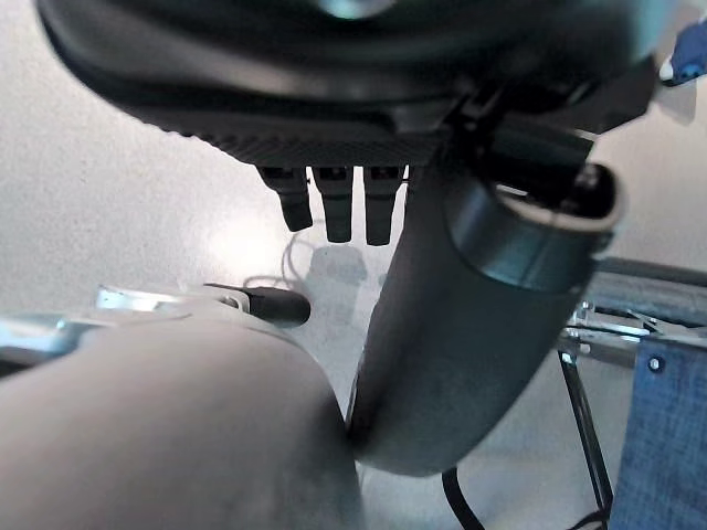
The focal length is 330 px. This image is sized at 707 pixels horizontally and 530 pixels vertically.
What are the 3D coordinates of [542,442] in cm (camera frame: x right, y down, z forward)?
(33.9, 32.5, 65.9)

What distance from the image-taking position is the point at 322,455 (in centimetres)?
9.4

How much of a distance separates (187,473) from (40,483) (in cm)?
2.4

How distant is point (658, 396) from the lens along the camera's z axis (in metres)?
0.304

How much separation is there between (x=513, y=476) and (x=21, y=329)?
753mm

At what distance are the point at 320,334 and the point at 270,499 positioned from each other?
19.48 inches

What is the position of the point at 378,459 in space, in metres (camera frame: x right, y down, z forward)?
(0.002, 0.049, 0.089)

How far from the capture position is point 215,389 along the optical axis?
8.9cm

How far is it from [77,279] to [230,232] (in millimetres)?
248

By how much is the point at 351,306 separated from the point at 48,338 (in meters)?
0.468

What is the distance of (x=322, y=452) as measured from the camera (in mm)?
95

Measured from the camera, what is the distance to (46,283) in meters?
0.530

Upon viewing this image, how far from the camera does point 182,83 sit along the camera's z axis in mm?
43

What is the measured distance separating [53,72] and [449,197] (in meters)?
0.784

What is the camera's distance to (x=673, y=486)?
277 millimetres

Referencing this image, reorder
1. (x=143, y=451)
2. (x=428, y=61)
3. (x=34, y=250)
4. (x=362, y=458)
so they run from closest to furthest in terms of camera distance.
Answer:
(x=428, y=61) → (x=143, y=451) → (x=362, y=458) → (x=34, y=250)

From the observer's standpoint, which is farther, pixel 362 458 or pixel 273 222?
pixel 273 222

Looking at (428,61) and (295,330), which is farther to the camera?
(295,330)

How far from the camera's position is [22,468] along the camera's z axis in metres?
0.056

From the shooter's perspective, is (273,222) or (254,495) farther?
(273,222)

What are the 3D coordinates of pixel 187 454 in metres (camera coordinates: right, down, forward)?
(-0.040, 0.038, 0.072)

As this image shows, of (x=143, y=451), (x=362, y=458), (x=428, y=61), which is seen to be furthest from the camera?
(x=362, y=458)

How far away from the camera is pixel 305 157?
71 mm
